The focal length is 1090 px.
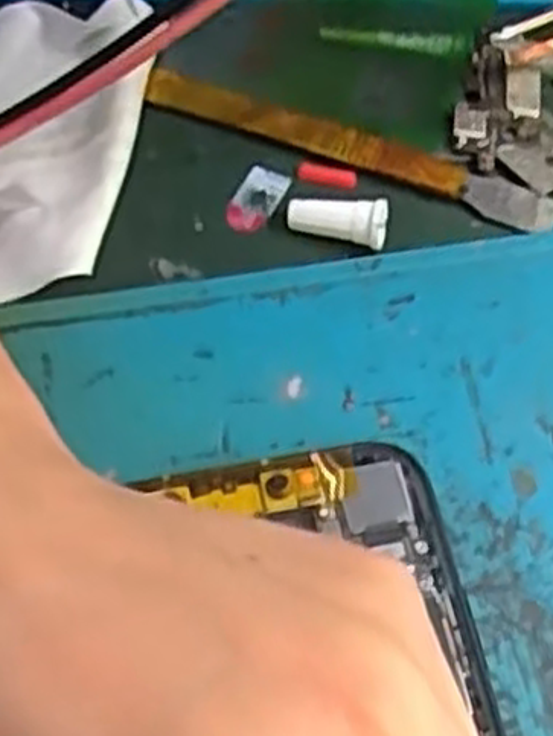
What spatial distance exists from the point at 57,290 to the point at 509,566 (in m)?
0.116

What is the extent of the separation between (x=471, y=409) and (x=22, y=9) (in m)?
0.156

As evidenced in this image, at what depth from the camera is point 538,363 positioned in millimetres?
238

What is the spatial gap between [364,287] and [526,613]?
83 millimetres

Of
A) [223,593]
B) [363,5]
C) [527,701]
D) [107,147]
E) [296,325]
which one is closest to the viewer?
[223,593]

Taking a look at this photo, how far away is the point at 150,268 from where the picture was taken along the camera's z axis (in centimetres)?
25.5

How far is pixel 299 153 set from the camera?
27.2 cm

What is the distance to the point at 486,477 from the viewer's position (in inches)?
8.79

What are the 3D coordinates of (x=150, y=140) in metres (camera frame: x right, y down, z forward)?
(-0.031, -0.056, 0.275)

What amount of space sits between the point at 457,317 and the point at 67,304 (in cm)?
8.7

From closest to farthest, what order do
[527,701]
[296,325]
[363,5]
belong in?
[527,701], [296,325], [363,5]

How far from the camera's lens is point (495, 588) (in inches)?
8.30

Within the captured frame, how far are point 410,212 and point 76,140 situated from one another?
0.082 m

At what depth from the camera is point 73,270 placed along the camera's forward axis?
0.821 ft

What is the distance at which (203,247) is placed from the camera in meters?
0.260

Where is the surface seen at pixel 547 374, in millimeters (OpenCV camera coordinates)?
(60, 1, 236)

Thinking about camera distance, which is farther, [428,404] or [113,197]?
[113,197]

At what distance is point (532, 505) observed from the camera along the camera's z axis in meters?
0.220

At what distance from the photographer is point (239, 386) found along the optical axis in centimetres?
23.3

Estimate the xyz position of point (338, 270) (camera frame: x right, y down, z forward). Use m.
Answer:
(0.014, -0.022, 0.251)

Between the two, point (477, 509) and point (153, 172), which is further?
point (153, 172)

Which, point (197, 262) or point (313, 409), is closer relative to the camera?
point (313, 409)

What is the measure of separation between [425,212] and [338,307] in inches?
1.39
